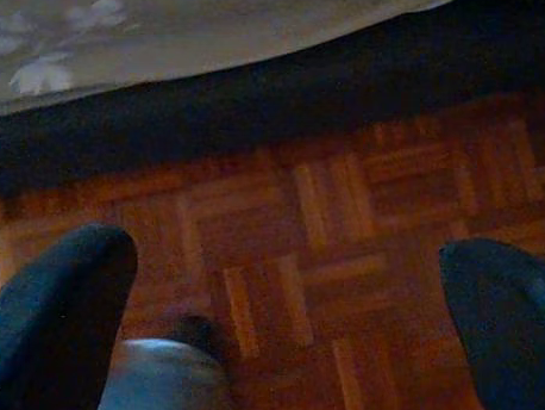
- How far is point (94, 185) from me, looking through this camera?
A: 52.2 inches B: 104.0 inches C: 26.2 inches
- C
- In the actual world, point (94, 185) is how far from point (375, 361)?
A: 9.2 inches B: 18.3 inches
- B
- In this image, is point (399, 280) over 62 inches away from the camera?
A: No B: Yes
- A
